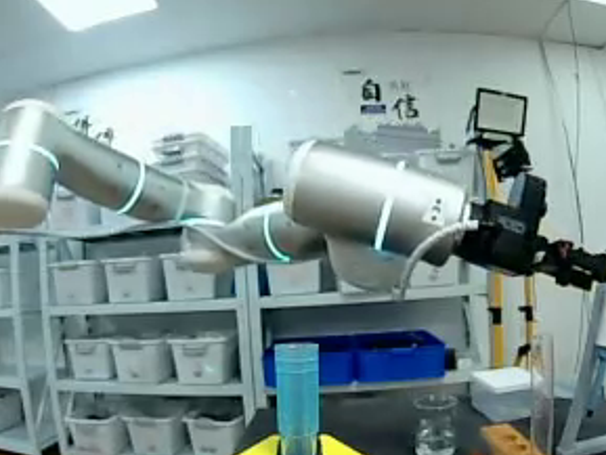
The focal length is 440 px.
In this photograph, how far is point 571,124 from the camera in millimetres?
2564

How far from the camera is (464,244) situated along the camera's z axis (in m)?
0.439

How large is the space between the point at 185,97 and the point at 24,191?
2447 mm

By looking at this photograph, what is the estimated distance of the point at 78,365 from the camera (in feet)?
7.086

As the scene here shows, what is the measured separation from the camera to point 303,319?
255.8 cm

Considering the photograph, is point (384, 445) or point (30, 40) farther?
point (30, 40)

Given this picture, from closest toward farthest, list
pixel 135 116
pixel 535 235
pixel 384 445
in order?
pixel 535 235, pixel 384 445, pixel 135 116

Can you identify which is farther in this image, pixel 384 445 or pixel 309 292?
pixel 309 292

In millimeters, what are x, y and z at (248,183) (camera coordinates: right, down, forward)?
(-263, -216, 2132)

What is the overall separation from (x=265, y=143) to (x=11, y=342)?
229.7cm

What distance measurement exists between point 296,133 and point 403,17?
3.397ft

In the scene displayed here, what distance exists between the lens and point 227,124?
2739mm

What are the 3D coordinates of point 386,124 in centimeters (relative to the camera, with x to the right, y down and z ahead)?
(51.2, -64.0, 265.3)

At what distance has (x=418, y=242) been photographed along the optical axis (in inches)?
17.11

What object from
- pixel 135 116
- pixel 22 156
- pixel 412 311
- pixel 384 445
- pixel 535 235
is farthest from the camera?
pixel 135 116

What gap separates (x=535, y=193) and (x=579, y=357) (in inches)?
102.72

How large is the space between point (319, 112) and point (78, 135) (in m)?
2.202

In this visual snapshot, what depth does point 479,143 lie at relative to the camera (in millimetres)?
1927

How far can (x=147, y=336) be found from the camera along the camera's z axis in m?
2.383

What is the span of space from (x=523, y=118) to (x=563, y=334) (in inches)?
55.91

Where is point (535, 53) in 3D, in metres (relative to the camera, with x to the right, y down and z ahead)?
(1.619, -1.272, 2.647)

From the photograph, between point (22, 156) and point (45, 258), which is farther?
point (45, 258)

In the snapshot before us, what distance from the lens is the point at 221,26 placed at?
2586 millimetres
